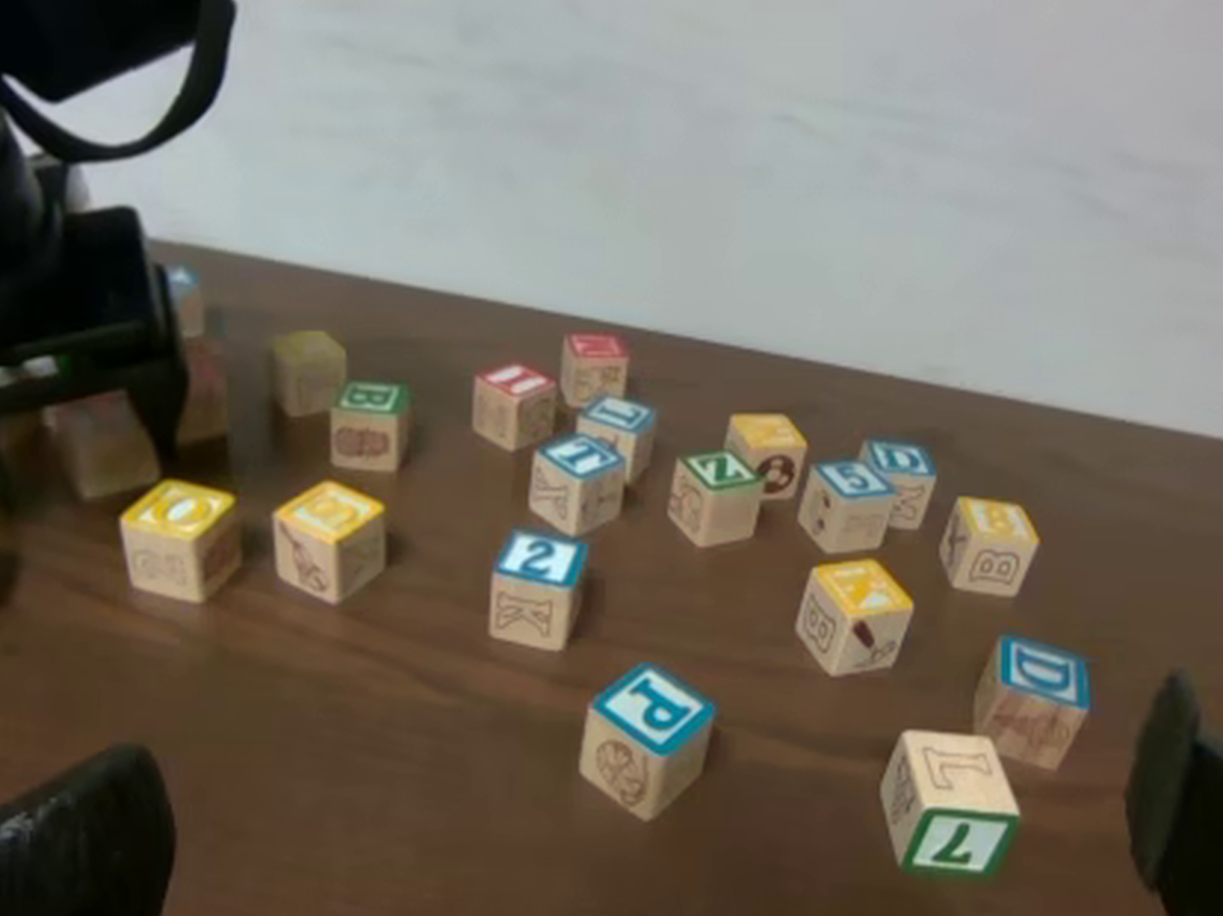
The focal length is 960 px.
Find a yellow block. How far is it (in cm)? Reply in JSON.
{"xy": [175, 512], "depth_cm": 34.6}
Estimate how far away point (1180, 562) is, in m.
0.480
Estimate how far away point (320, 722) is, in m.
0.315
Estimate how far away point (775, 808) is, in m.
0.313
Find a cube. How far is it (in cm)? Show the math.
Location: (861, 607)
Edge pixels: (797, 623), (912, 611)
Apparent size = √((912 - 797)² + (623 - 611)²) = 116 px
Actual size ≈ 4.4 cm
Depth = focal length × actual size / apparent size = 960 × 4.4 / 116 = 36.4 cm
